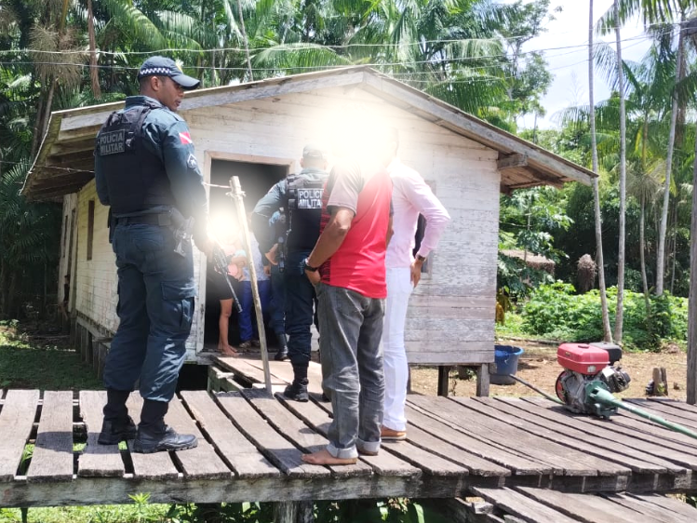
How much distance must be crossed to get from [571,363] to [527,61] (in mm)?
28694

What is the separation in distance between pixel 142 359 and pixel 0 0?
21598 millimetres

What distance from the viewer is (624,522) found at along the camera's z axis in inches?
136

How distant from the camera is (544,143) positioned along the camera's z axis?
4108 cm

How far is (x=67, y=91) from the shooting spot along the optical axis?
2054cm

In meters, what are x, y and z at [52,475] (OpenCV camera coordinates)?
(-1.42, 1.02, 3.30)

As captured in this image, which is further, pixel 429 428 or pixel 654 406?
pixel 654 406

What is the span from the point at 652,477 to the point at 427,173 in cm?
559

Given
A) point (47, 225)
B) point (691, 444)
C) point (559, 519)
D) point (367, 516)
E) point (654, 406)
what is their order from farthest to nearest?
point (47, 225) → point (654, 406) → point (691, 444) → point (367, 516) → point (559, 519)

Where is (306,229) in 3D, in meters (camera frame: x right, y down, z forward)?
(-0.32, -0.25, 5.41)

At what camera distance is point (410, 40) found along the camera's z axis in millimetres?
20993

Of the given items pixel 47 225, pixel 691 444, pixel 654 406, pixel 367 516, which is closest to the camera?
pixel 367 516

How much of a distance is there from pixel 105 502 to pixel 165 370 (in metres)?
0.71

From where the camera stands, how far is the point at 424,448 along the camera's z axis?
4.26 metres

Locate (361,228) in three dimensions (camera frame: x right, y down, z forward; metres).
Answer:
(0.07, -0.18, 3.73)

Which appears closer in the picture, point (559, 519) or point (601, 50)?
point (559, 519)

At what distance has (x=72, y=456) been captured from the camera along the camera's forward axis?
3.61 m

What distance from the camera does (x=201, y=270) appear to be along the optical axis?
27.0 ft

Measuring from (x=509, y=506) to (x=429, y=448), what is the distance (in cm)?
80

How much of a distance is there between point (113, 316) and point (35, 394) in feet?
14.7

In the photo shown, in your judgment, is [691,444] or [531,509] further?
[691,444]

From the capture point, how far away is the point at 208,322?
36.2ft

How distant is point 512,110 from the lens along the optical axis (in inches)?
1041
